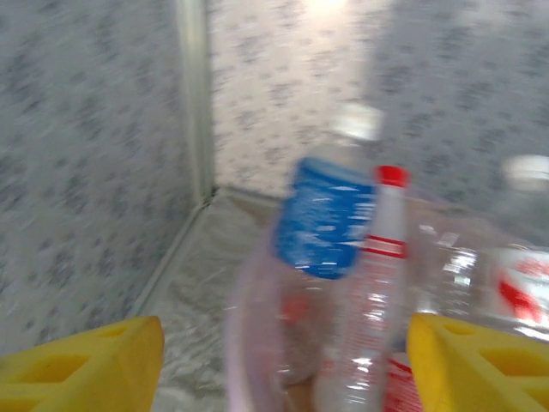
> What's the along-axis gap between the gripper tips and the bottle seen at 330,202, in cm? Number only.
12.4
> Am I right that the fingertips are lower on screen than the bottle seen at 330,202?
yes
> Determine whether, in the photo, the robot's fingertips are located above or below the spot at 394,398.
above
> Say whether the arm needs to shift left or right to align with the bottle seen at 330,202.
right
